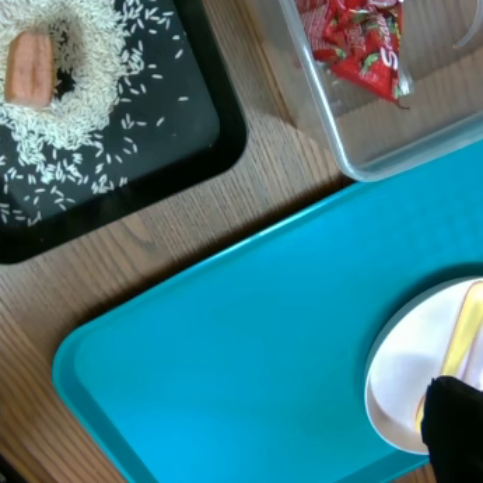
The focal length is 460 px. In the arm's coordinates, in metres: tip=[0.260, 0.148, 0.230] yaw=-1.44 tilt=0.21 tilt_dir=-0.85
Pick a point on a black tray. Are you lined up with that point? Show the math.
Black tray: at (170, 167)
Spot straight below the gripper: (151, 168)
Gap right in the image ≈ 0.013 m
Gap up in the image ≈ 0.000 m
Image right, in the arm's axes = (cos(yaw), sin(yaw)) = (cos(-1.44), sin(-1.44)) = (0.130, -0.991)
Image up, in the arm's axes = (-sin(yaw), cos(yaw)) = (0.991, 0.130)
Move = gap right × image right + gap up × image up = 0.013 × (0.130, -0.991) + 0.000 × (0.991, 0.130) = (0.002, -0.013) m
Target = tip + move = (0.260, 0.148) + (0.002, -0.013) = (0.262, 0.135) m
Length of the move = √(0.002² + (-0.013)²) = 0.013 m
Lined up (within 0.02 m)? 0.013 < 0.02, so yes
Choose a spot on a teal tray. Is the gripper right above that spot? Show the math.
Teal tray: at (210, 377)
Spot straight below the gripper: (151, 168)
Gap right in the image ≈ 0.043 m
Gap up in the image ≈ -0.179 m
Image right, in the arm's axes = (cos(yaw), sin(yaw)) = (cos(-1.44), sin(-1.44)) = (0.130, -0.991)
Image up, in the arm's axes = (-sin(yaw), cos(yaw)) = (0.991, 0.130)
Move = gap right × image right + gap up × image up = 0.043 × (0.130, -0.991) + (-0.179) × (0.991, 0.130) = (-0.172, -0.066) m
Target = tip + move = (0.260, 0.148) + (-0.172, -0.066) = (0.088, 0.082) m
Length of the move = √((-0.172)² + (-0.066)²) = 0.184 m
Lined up (within 0.02 m)? 0.184 ≥ 0.02, so no
